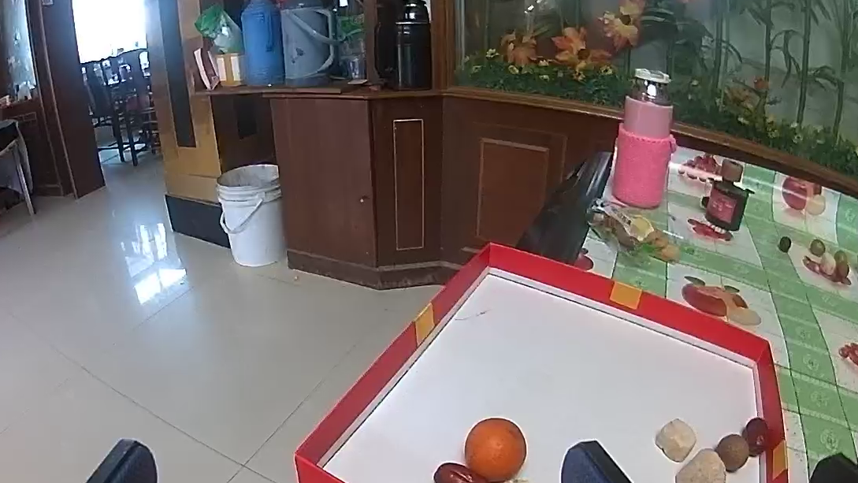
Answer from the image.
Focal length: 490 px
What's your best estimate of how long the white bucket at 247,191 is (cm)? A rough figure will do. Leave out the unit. 43
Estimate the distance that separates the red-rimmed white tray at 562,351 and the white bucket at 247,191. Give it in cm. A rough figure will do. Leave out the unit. 173
